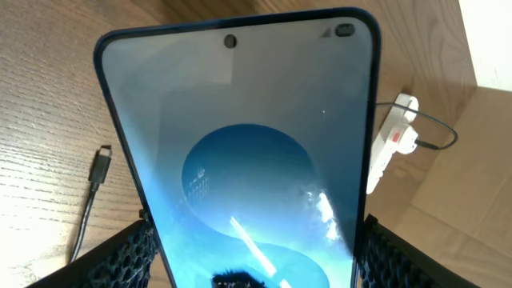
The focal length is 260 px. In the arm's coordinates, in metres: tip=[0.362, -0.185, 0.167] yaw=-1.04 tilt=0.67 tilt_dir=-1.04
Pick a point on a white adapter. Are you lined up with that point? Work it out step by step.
White adapter: at (397, 136)
Going straight down, the gripper lands at: (255, 236)
Gap right in the picture ≈ 0.415 m
Gap up in the picture ≈ -0.118 m, after correcting for the viewing angle (in raw pixels, the point is above the landing spot)
Picture right, in the arm's axes = (cos(yaw), sin(yaw)) = (cos(-1.04), sin(-1.04)) = (0.506, -0.862)
Picture up, in the arm's axes = (-sin(yaw), cos(yaw)) = (0.862, 0.506)
Move = gap right × picture right + gap up × picture up = 0.415 × (0.506, -0.862) + (-0.118) × (0.862, 0.506) = (0.108, -0.417) m
New position = tip + move = (0.362, -0.185) + (0.108, -0.417) = (0.470, -0.602) m
Length of the move = √(0.108² + (-0.417)²) = 0.431 m
Lined up (within 0.02 m)? 0.431 ≥ 0.02, so no
